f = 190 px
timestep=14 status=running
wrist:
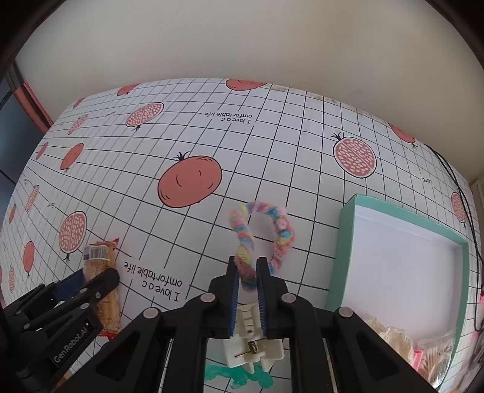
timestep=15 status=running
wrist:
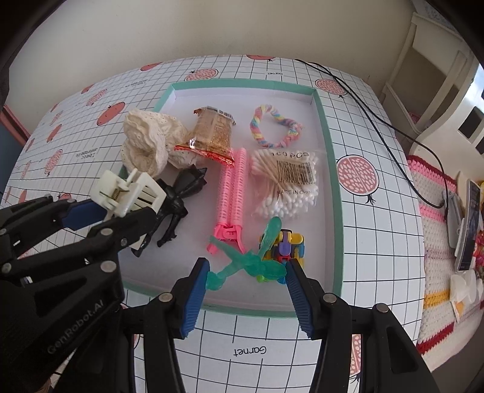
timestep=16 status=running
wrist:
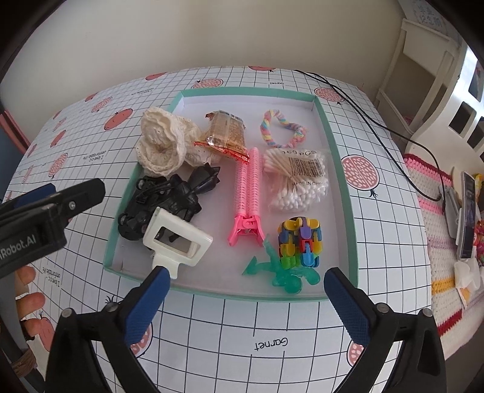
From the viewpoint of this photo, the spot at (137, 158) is 17.3 centimeters away.
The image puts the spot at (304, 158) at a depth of 18.0 centimeters.
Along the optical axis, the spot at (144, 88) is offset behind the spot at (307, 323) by 19.2 centimeters.
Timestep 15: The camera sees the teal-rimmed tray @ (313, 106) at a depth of 23.0 centimeters.
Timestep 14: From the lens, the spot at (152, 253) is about 15.4 centimeters away.
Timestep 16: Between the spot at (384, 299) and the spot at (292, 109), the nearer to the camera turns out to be the spot at (384, 299).
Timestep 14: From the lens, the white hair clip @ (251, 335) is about 9.1 centimeters away.
